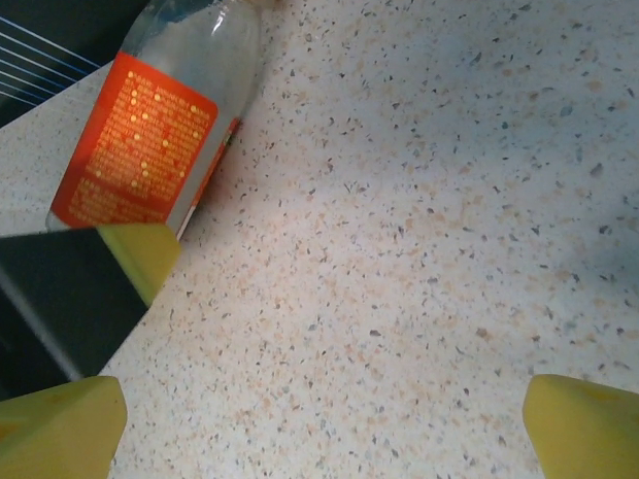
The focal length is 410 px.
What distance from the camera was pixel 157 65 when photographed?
16.3 centimetres

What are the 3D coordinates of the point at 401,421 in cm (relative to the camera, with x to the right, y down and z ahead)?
(3.0, 6.7, 14.6)

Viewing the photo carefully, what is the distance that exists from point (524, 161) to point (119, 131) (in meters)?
0.154

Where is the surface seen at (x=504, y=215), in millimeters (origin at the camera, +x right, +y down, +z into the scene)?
(62, -8, 134)

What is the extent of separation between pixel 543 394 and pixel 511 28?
120 mm

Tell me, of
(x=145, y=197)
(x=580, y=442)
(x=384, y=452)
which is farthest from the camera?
(x=145, y=197)

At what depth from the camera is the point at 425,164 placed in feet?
0.496

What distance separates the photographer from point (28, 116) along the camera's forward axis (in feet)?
1.183

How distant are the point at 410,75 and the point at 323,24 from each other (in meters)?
0.055

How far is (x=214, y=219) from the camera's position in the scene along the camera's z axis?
0.211m

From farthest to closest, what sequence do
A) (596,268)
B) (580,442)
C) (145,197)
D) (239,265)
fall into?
(239,265)
(145,197)
(596,268)
(580,442)

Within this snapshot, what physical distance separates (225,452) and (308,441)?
2.03 inches

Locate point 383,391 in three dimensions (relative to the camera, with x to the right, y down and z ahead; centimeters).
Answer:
(2.4, 5.8, 15.1)

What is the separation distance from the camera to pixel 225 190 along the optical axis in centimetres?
20.9

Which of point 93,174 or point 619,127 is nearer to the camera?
point 619,127

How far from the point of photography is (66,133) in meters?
0.315

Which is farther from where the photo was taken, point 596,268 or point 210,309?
point 210,309

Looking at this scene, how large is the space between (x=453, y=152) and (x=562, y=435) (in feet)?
0.316

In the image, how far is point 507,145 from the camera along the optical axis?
0.446 ft

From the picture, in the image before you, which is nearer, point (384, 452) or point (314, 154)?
point (384, 452)

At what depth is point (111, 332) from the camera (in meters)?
0.141

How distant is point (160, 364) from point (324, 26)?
19.5 centimetres

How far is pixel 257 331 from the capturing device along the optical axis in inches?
7.40
